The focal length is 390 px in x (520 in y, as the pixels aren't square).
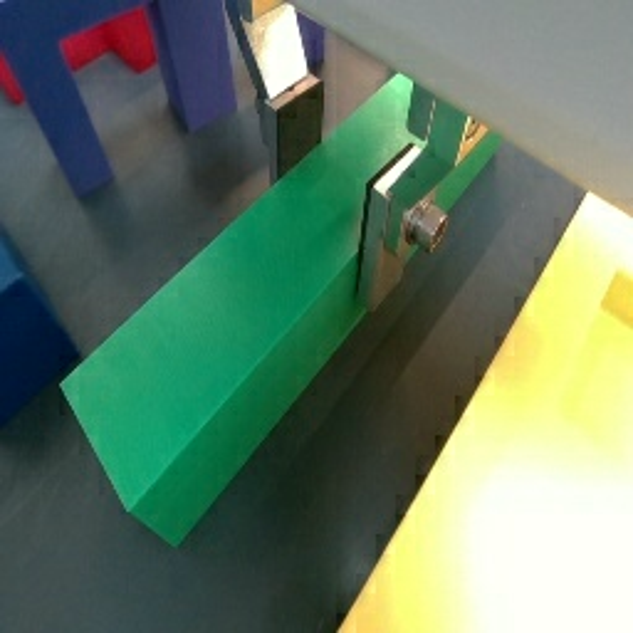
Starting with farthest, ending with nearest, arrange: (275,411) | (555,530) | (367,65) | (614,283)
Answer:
(367,65)
(275,411)
(614,283)
(555,530)

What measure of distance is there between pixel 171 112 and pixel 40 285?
10.1 centimetres

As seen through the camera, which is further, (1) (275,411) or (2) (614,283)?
(1) (275,411)

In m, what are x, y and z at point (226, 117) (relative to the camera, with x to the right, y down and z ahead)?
(-0.046, -0.084, 0.215)

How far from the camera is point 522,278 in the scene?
16.4 cm

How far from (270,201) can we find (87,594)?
0.109m

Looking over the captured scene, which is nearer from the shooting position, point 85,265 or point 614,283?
point 614,283

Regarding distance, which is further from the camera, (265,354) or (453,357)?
(453,357)

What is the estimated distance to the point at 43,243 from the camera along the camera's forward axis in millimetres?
178

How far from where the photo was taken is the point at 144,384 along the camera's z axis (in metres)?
0.103

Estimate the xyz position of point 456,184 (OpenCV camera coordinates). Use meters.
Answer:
(0.065, -0.045, 0.170)

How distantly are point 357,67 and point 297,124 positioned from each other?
120 millimetres

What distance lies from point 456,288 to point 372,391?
5.3cm

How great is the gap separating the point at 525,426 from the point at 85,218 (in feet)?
0.630

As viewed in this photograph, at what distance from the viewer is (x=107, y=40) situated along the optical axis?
244mm

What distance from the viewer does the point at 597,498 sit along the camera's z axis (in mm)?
74

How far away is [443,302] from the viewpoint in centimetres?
16.0

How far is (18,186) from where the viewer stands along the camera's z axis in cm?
19.5

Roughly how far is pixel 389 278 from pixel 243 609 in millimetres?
87

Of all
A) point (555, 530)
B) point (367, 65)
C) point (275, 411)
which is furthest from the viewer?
point (367, 65)

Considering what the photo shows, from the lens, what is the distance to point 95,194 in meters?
0.191

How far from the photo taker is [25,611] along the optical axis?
11.5 cm

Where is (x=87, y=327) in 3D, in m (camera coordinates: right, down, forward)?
(-0.091, 0.003, 0.158)
